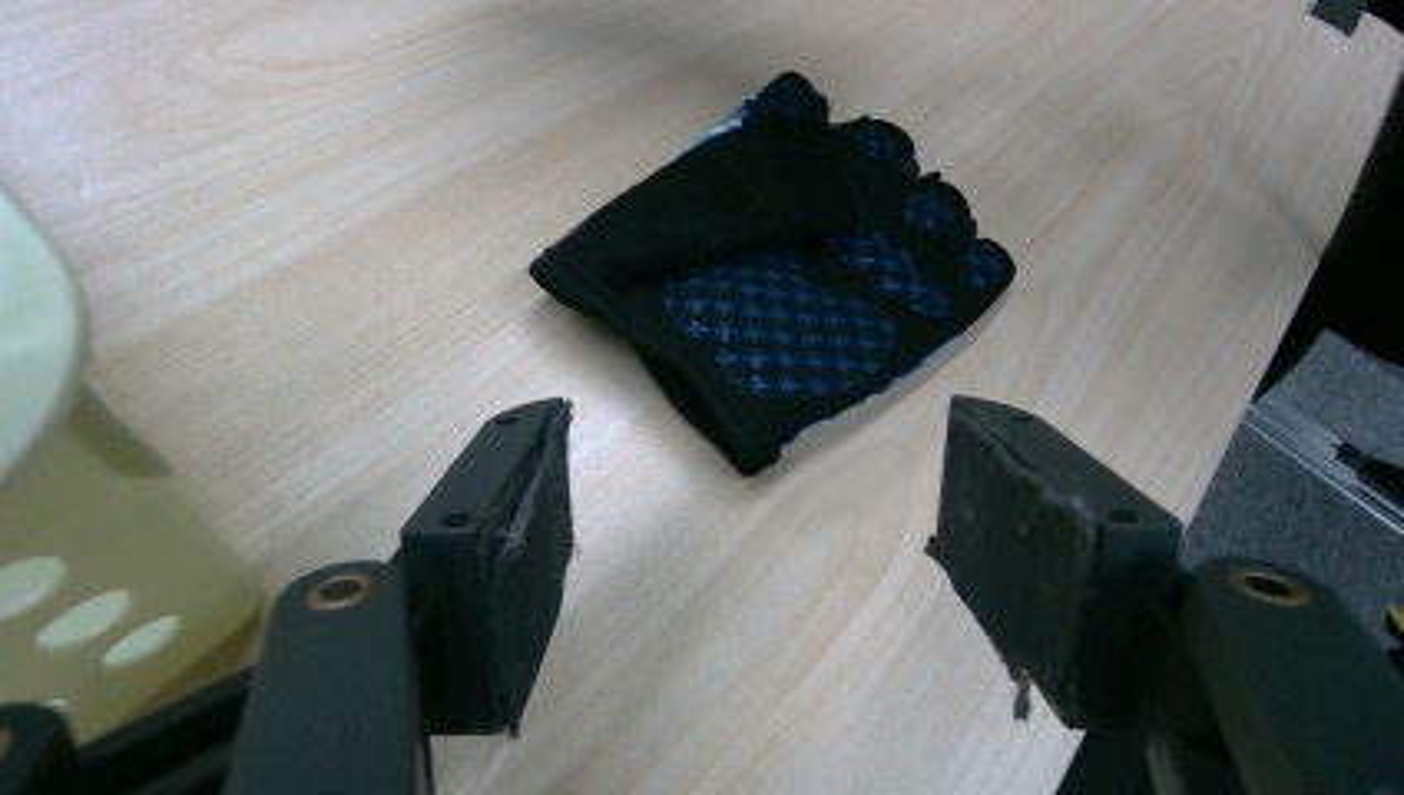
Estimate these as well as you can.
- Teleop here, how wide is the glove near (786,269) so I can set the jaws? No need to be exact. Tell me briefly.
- It's about 7 cm across.
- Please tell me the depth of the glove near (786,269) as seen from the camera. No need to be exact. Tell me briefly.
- Somewhere near 17 cm.
